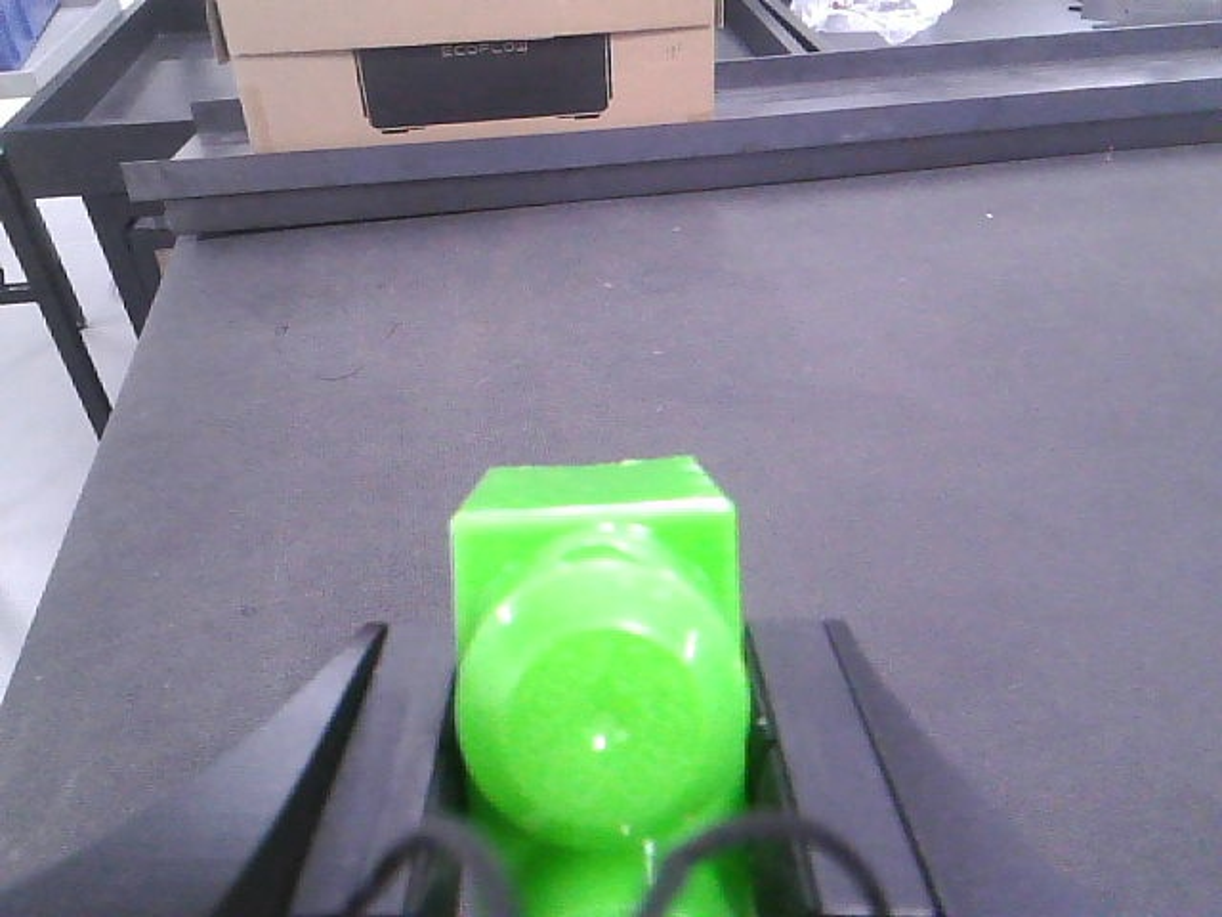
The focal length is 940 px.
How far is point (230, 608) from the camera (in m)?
0.58
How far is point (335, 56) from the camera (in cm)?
91.9
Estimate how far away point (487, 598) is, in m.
0.10
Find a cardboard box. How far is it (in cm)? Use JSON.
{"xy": [333, 71], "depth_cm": 92.6}
